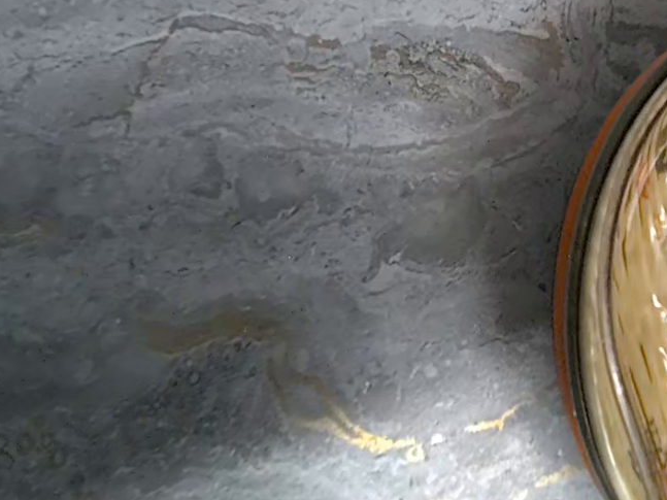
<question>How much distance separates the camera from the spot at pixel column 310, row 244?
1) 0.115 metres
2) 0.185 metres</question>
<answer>2</answer>
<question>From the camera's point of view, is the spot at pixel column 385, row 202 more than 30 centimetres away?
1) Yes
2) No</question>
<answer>2</answer>
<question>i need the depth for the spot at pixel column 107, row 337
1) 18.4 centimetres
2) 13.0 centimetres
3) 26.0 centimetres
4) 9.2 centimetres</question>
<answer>1</answer>
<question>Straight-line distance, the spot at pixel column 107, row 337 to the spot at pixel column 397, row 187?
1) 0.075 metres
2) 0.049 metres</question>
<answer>1</answer>
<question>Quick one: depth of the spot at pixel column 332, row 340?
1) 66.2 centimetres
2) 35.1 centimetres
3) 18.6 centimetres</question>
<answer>3</answer>
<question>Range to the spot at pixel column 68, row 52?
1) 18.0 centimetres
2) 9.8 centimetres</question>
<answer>1</answer>
